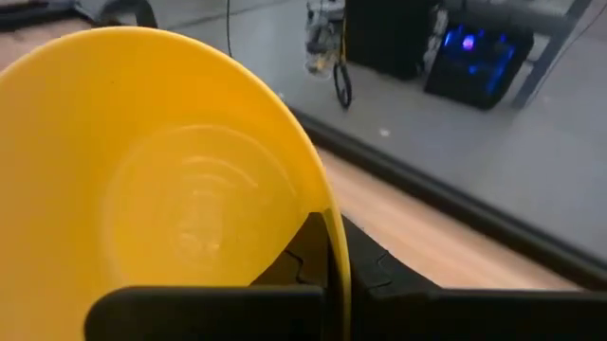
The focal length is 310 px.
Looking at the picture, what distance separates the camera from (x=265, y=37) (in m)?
2.83

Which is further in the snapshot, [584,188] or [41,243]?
[584,188]

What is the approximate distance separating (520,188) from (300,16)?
2.67 m

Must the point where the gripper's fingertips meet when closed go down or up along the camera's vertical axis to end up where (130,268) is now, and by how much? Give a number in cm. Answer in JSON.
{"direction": "down", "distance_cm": 2.3}

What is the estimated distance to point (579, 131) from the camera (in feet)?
6.63

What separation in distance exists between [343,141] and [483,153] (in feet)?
5.93

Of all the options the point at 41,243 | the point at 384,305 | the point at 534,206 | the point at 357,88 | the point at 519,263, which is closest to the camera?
the point at 384,305

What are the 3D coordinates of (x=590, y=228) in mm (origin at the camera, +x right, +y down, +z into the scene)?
(1387, 275, 1455)

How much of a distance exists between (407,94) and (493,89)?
54.5cm

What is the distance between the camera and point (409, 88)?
7.541 feet

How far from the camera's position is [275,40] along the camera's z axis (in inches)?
109.79

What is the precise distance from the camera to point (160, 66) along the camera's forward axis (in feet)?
0.34

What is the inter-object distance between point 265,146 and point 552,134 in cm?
248.5

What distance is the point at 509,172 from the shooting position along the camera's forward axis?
169.5cm

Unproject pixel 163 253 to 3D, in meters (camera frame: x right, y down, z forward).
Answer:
(-0.058, 0.035, 0.129)

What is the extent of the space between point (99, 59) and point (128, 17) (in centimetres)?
55.0

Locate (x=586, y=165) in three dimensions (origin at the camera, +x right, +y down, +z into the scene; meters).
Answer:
(1.674, -0.036, 1.778)

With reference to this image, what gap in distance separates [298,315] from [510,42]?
2333mm

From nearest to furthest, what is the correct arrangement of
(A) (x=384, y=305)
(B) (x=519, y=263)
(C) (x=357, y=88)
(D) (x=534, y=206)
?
(A) (x=384, y=305), (B) (x=519, y=263), (D) (x=534, y=206), (C) (x=357, y=88)

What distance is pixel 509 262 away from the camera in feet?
0.84

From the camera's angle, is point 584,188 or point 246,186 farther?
point 584,188

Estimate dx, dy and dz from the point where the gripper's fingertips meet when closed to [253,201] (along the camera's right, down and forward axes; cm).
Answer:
(-2.9, -0.7, 1.4)

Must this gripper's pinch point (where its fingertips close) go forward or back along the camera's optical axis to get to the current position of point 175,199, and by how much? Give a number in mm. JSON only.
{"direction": "forward", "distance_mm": 19}

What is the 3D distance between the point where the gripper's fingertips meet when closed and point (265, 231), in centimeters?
2.8

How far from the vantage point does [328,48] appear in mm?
2640

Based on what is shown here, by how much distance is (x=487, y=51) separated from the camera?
189.7 centimetres

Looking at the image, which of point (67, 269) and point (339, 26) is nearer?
point (67, 269)
